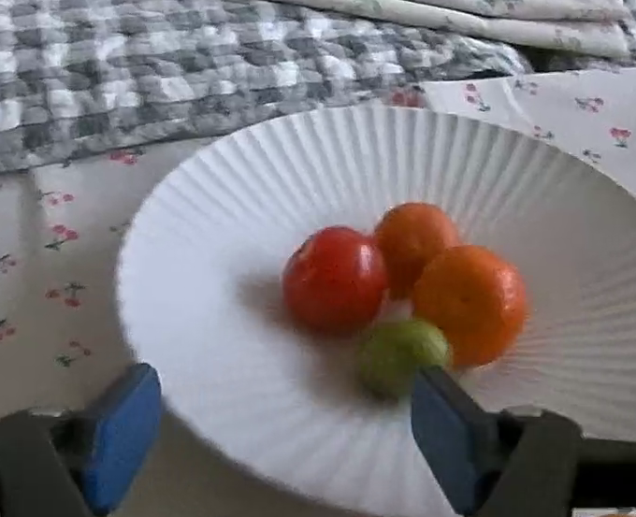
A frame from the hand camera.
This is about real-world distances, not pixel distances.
**Question:** How far are pixel 361,329 and pixel 203,101 from each other? Roughly is fine. Tell me briefly.
**Answer:** Straight-line distance, pixel 361,329 to pixel 203,101: 16 centimeters.

**Question:** How far is pixel 203,101 from where the picture was taken? Roughly is fine. Answer in a sentence.
**Answer:** From where the picture was taken, pixel 203,101 is about 35 centimeters away.

**Question:** Find the distance between pixel 208,459 and the camera. Roughly is fine. Tell me briefly.
**Answer:** Pixel 208,459 sits 22 centimeters from the camera.

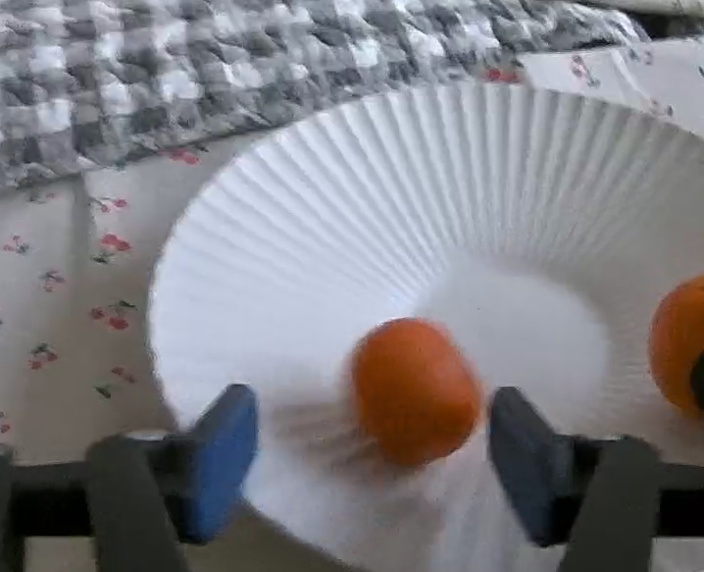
**Question:** How far are pixel 268,60 and pixel 674,418 from each other? Roughly is fine. Tell me briefly.
**Answer:** Straight-line distance, pixel 268,60 to pixel 674,418: 24 centimeters.

**Question:** How far is pixel 64,381 from where the picture was taken? Roughly is fine. Answer in a sentence.
**Answer:** From where the picture was taken, pixel 64,381 is about 23 centimeters away.

**Question:** Find the distance between pixel 105,534 and the camera. Roughly is fine. Tell me briefly.
**Answer:** Pixel 105,534 sits 8 centimeters from the camera.

